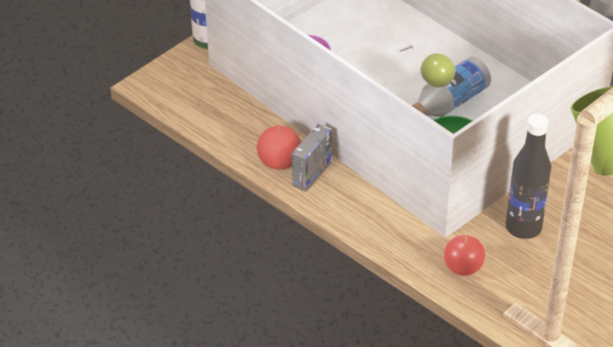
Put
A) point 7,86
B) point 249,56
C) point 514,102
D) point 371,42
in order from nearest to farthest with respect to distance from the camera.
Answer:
point 514,102, point 249,56, point 371,42, point 7,86

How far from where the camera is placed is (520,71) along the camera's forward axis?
2617mm

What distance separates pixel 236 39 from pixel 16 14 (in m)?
1.455

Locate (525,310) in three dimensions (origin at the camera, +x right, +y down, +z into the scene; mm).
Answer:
(336, 210, 2208)

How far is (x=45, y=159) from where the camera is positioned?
3.420 metres

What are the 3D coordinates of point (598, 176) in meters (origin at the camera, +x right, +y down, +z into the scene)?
(0.495, 0.005, 2.434)

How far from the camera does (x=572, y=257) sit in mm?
2039

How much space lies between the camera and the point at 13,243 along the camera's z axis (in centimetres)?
322.3

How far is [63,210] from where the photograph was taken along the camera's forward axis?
3298 millimetres

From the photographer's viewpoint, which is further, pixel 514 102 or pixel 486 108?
pixel 486 108

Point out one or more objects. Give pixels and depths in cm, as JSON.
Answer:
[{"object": "bottle", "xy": [457, 90], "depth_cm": 251.3}]

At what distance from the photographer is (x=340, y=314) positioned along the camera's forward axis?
3.064m

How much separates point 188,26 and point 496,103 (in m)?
1.399

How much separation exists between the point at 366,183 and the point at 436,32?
427mm

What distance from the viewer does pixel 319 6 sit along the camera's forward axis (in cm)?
277.4

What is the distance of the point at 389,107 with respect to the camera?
2.273 meters

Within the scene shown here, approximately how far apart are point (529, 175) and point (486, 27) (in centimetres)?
47.8

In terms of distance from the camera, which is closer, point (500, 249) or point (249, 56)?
point (500, 249)
